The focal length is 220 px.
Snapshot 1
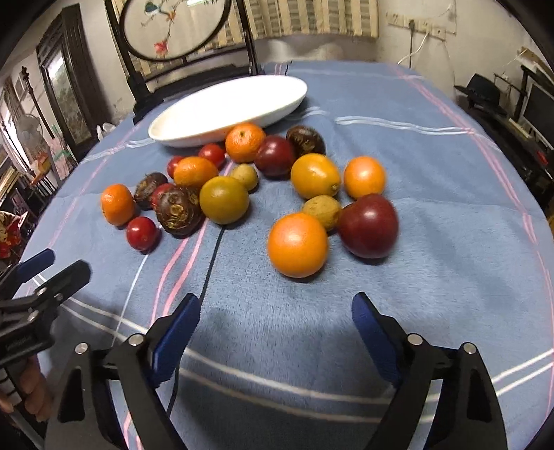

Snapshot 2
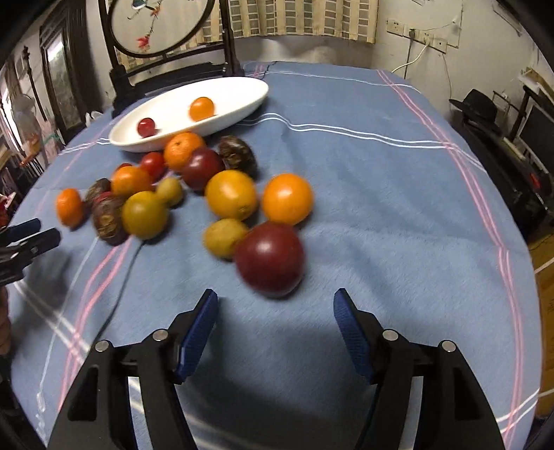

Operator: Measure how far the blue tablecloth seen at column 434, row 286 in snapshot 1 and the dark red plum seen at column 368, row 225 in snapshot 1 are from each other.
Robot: ~6.6 centimetres
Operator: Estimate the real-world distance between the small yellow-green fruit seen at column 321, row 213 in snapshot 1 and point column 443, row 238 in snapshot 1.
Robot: About 10.1 centimetres.
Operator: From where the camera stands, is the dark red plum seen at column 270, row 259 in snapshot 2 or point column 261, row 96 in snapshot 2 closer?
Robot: The dark red plum seen at column 270, row 259 in snapshot 2, it seems.
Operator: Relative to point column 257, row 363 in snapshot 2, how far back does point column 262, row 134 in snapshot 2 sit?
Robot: 13.5 centimetres.
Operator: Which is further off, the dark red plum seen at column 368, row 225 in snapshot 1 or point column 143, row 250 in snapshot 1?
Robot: Point column 143, row 250 in snapshot 1 is further.
